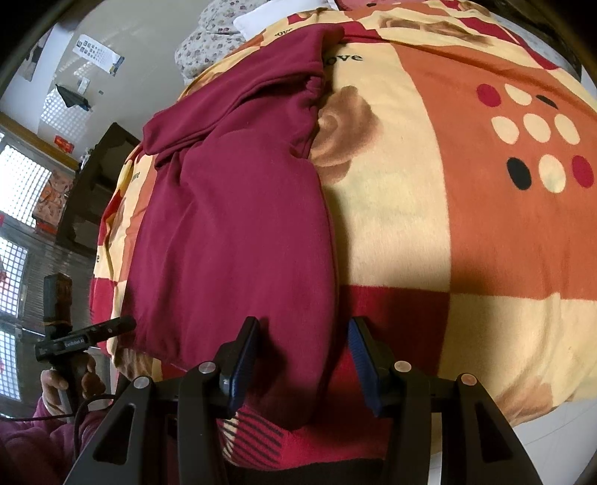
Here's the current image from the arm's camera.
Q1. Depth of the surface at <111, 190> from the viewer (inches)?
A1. The z-distance from the camera to the surface at <111, 190> is 70.1 inches.

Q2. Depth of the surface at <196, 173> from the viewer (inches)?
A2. The z-distance from the camera to the surface at <196, 173> is 9.2 inches.

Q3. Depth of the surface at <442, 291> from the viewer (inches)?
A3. The z-distance from the camera to the surface at <442, 291> is 4.2 inches.

